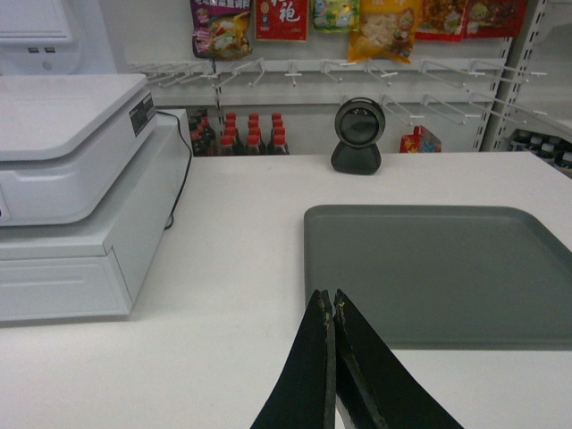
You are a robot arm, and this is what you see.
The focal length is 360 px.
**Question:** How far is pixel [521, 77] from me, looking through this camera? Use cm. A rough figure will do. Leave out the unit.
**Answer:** 112

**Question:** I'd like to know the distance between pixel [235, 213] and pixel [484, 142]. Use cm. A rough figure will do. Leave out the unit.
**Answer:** 105

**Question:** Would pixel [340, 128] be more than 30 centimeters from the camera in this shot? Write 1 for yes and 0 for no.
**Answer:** 1

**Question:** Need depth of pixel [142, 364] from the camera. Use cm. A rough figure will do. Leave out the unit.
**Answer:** 34

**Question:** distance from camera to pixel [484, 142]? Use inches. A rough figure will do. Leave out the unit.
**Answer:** 49

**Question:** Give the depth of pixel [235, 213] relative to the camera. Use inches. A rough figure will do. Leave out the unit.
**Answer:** 22

